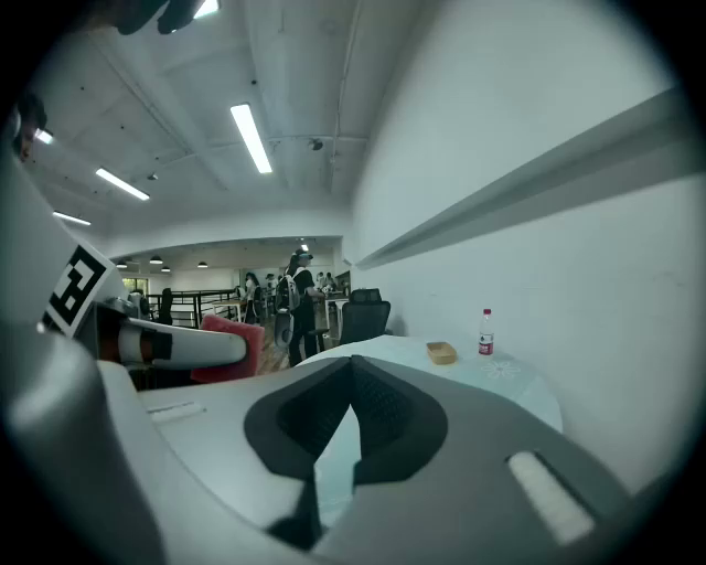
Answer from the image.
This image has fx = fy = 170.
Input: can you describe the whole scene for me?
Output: a gripper with dark pads is in the foreground, over a pale table that has a small tan container and a bottle with a red cap and label. a white wall runs along the right, and a black office chair stands past the table. further back is a big open room with people, desks and long ceiling lights.
Input: From where this photo was taken, how far away is the point at [253, 351] in meters?
Output: That's 0.14 m.
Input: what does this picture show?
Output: it's a wide fisheye view from a gripper over a light table by a white wall, with people in an open workspace behind.
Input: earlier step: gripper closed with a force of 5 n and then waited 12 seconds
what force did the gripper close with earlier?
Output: 5 n
Input: Are the camera and the spot at [322, 274] less than 9 m apart? (yes/no)
Output: Yes
Input: How far does the camera sit from the spot at [314, 142] in meters?
Output: I'd estimate 1.74 m.
